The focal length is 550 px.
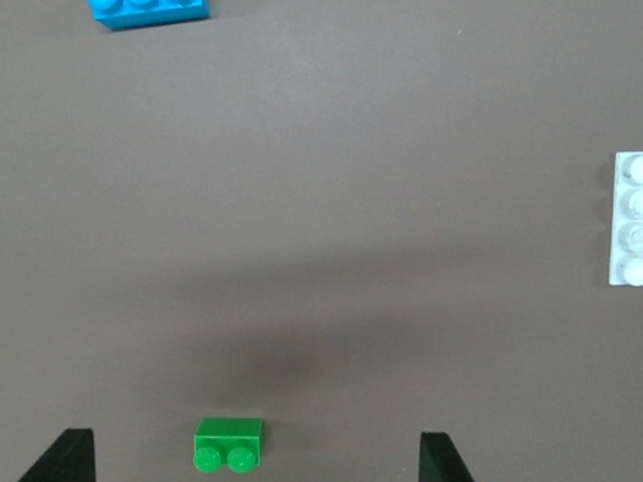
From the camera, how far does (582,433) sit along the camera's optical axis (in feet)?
1.88

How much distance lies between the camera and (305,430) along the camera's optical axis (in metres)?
0.56

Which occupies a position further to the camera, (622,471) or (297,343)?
(622,471)

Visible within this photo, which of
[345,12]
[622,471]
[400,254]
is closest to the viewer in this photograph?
[345,12]

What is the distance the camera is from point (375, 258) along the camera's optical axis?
535 mm

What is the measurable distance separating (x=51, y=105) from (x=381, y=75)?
1.009ft

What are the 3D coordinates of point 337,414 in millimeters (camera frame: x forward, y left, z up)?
(560, -15, -176)

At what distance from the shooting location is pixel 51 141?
504 mm

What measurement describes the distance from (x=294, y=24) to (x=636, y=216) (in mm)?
361

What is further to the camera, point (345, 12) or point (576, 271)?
point (576, 271)

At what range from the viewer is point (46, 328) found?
1.749 ft

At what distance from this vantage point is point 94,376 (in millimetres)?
543

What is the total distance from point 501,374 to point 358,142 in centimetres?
27.3

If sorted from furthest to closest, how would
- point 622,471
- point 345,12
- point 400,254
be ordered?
point 622,471 > point 400,254 > point 345,12

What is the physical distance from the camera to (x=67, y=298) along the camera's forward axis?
1.736 feet

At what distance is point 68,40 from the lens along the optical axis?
0.49 metres

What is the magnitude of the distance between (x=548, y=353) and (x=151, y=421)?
406 millimetres

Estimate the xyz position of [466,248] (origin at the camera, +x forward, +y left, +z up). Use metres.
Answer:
(0.537, -0.139, -0.007)

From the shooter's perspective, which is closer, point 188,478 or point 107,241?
point 107,241

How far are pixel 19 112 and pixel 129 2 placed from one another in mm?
154

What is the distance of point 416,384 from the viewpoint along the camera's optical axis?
0.56m

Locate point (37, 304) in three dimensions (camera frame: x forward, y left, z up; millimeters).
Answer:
(529, 281, -63)

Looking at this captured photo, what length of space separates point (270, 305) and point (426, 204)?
0.18 metres
